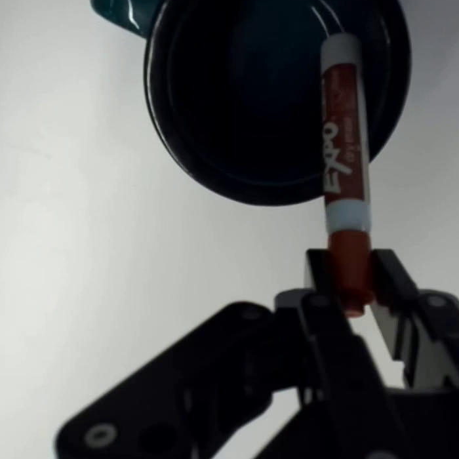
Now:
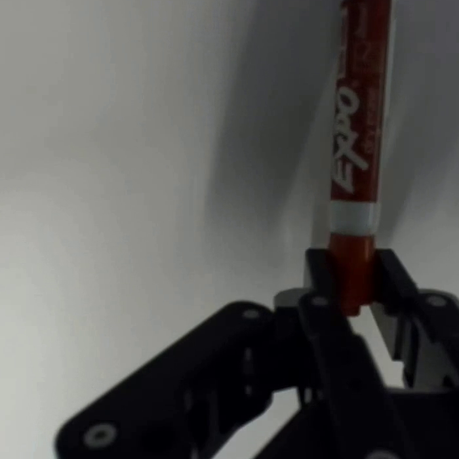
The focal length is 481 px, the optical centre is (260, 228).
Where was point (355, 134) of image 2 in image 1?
moved
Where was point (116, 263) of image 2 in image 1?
hidden
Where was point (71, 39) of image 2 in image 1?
[258, 215]
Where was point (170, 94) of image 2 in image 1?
[299, 245]
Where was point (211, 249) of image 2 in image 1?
hidden
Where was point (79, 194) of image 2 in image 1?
[242, 284]
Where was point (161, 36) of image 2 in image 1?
[302, 219]
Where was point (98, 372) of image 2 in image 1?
hidden
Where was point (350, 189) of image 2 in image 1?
moved
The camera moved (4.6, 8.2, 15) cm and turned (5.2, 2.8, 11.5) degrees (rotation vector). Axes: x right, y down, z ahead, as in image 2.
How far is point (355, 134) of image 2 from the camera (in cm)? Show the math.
In image 1: it moved, so can't triangulate
Depth ≈ 15.4 cm
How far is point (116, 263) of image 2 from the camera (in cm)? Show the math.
In image 1: hidden, so can't triangulate
Depth ≈ 17.6 cm
